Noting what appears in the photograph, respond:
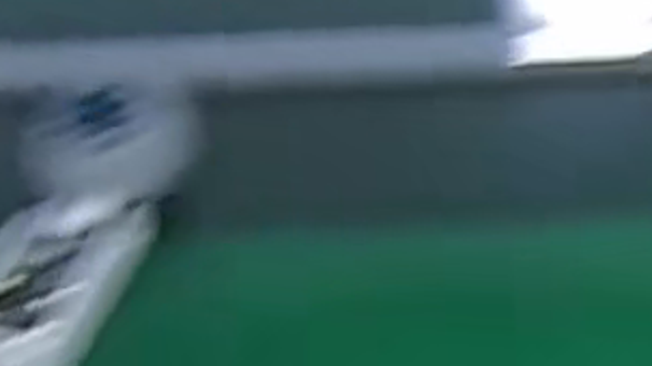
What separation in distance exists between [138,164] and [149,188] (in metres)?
0.012

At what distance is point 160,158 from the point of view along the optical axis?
2.084 feet

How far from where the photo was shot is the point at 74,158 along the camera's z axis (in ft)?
2.054

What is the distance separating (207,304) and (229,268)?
0.032 meters

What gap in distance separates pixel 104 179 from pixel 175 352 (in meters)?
0.383

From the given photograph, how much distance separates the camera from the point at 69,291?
576 millimetres

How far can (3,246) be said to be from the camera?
0.595 metres

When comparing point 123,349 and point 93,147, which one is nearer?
point 93,147

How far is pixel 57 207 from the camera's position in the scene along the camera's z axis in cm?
61.4

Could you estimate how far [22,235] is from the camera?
601 millimetres

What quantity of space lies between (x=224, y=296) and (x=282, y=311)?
7.5cm

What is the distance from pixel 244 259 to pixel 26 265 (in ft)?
1.465

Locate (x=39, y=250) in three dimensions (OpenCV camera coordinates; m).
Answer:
(-0.123, 0.029, 0.589)

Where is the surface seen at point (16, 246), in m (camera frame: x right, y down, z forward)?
(-0.135, 0.028, 0.594)

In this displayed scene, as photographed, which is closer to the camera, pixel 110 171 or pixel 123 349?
pixel 110 171

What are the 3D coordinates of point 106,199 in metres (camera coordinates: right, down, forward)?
(-0.100, 0.008, 0.623)

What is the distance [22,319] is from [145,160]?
0.107m

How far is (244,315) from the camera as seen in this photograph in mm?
1032

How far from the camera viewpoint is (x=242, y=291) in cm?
102.3

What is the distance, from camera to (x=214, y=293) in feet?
3.326
